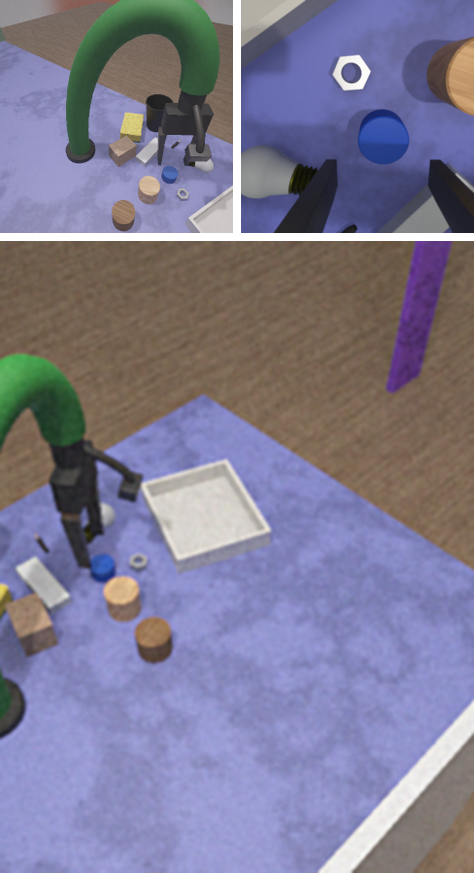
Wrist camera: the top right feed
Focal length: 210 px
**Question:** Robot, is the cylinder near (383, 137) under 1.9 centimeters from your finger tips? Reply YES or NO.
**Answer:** NO.

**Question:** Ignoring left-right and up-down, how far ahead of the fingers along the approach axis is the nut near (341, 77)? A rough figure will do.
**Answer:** 0.04 meters.

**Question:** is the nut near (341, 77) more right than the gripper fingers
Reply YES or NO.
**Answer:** NO.

